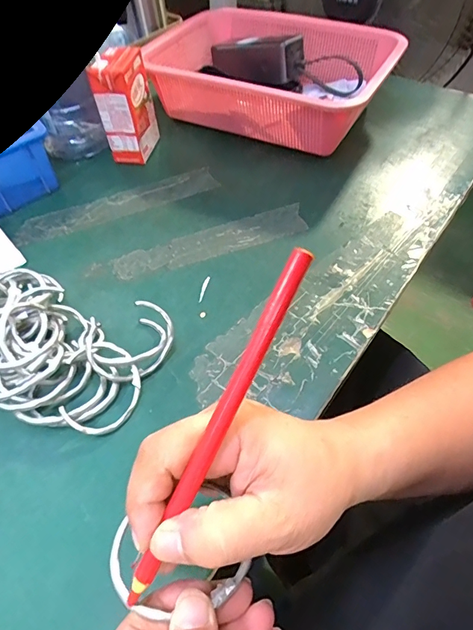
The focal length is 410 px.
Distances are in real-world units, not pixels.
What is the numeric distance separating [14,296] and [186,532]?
25.6 cm

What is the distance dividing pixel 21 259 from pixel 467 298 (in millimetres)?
1289

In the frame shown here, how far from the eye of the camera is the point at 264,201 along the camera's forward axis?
454 millimetres

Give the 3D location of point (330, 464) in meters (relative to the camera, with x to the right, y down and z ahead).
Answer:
(0.042, 0.067, 0.186)

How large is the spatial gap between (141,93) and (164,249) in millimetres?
205

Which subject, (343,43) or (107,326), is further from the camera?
(343,43)

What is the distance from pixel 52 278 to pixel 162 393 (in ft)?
0.548

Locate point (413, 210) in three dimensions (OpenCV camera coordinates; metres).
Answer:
(0.186, -0.110, 0.434)

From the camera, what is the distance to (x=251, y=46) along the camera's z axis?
21.25 inches

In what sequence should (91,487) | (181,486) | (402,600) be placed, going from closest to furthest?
(181,486) < (402,600) < (91,487)

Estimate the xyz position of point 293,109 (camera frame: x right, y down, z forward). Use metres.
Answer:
(0.062, -0.222, 0.446)

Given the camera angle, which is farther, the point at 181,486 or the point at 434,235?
the point at 434,235

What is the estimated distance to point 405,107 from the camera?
558 millimetres

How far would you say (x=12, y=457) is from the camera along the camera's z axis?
0.293 metres

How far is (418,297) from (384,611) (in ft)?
3.923

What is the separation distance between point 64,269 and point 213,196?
178 millimetres

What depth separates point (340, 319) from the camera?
355mm

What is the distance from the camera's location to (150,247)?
1.373ft

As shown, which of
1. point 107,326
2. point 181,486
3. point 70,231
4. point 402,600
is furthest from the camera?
point 70,231

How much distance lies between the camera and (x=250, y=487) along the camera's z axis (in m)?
0.179

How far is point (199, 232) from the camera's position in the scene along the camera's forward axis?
1.408ft

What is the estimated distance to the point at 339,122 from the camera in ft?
1.461

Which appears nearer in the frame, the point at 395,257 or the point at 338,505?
the point at 338,505
